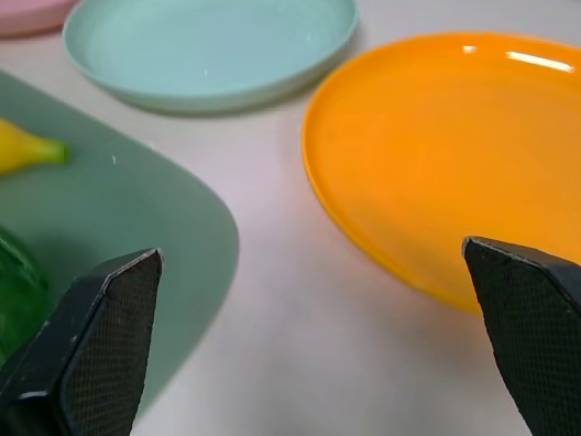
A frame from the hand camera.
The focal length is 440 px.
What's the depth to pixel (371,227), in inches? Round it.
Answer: 8 inches
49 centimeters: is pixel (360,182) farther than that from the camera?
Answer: no
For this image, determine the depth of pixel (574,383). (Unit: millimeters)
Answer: 67 millimeters
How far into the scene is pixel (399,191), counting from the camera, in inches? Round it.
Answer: 8 inches
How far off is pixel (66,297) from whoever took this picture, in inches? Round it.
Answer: 3 inches
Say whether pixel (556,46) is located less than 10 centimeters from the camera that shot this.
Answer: no
